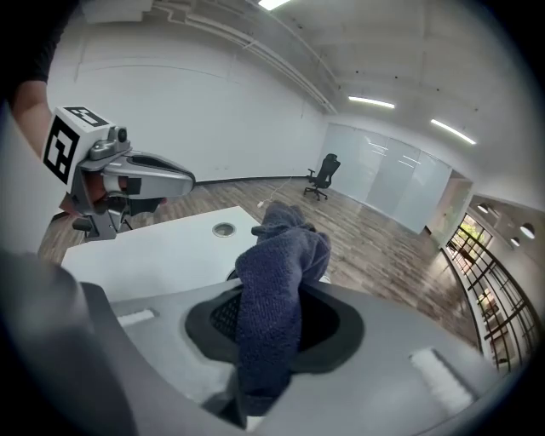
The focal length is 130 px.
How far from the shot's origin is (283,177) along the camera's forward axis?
374.5 cm

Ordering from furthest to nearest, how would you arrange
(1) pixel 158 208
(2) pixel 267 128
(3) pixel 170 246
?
1. (2) pixel 267 128
2. (1) pixel 158 208
3. (3) pixel 170 246

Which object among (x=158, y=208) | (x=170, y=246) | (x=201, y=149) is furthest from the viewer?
(x=201, y=149)

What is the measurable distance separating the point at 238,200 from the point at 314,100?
11.770ft

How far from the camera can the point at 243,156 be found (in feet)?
8.52

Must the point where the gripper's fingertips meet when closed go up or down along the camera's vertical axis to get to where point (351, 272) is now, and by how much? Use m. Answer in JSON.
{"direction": "down", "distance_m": 0.553}

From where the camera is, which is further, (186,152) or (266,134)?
(266,134)

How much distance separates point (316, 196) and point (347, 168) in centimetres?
172.1

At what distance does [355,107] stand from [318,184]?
3.01m

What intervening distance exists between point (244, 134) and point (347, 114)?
130.18 inches

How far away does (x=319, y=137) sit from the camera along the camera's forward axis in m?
3.81

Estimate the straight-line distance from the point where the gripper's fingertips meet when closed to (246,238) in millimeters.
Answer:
244

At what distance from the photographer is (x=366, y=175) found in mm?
3301

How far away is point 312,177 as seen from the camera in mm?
2797

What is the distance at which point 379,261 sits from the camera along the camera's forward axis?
1391 millimetres

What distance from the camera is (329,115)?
135.95 inches

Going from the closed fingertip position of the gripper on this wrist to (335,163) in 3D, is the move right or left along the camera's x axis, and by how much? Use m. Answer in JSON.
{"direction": "right", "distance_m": 1.224}

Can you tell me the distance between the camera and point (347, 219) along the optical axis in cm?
229.6

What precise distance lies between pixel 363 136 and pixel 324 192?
212.8cm

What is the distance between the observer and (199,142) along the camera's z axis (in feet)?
6.12

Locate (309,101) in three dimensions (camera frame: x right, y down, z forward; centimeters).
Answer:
(90.1, -313.0, 281.2)

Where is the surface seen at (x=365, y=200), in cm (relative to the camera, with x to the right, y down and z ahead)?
(272.8, -45.0, 348.5)

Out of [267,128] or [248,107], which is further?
[267,128]

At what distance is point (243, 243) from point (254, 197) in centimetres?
201.3

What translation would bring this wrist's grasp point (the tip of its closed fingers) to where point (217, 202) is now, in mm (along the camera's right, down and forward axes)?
(-912, -254, 1782)

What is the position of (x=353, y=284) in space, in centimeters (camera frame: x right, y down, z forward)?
(74.7, 67.7, 105.2)

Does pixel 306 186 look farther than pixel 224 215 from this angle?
Yes
